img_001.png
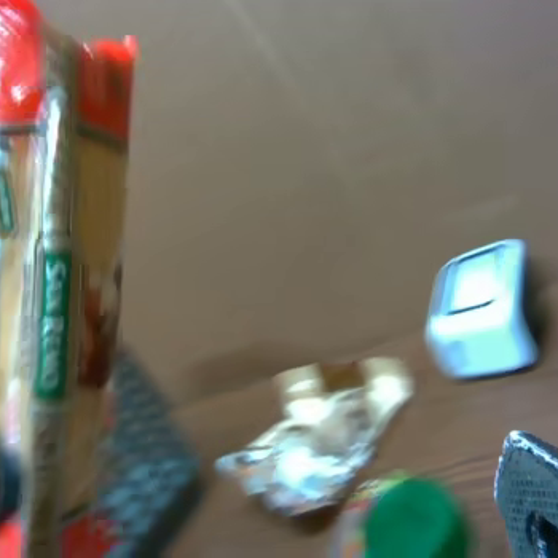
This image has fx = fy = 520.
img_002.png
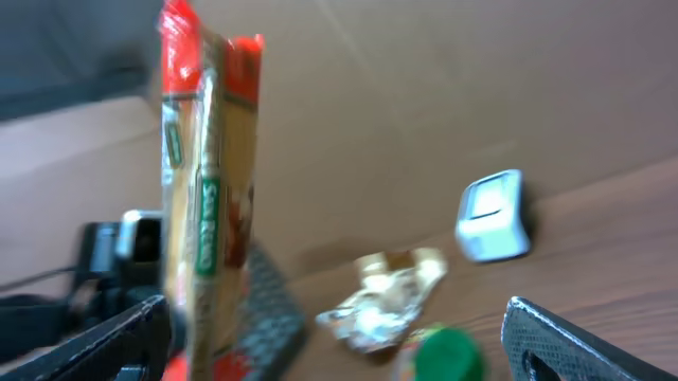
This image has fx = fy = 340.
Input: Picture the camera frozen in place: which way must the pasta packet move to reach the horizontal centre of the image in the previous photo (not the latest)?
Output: Right.
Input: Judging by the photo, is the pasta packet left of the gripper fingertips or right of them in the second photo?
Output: Left.
